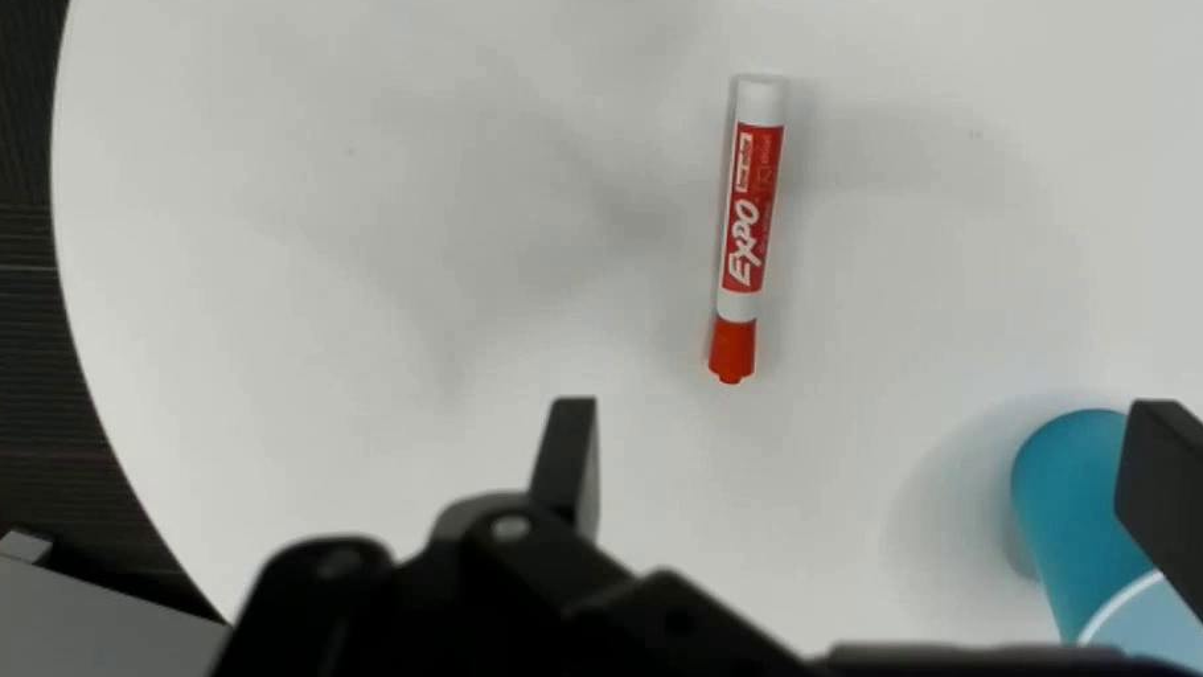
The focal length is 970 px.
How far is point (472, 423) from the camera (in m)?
0.405
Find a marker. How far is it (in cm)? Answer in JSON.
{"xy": [752, 228], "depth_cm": 35.5}
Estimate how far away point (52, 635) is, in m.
1.142
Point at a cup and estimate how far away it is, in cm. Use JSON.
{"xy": [1078, 507], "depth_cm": 36.6}
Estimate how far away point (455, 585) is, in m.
0.112
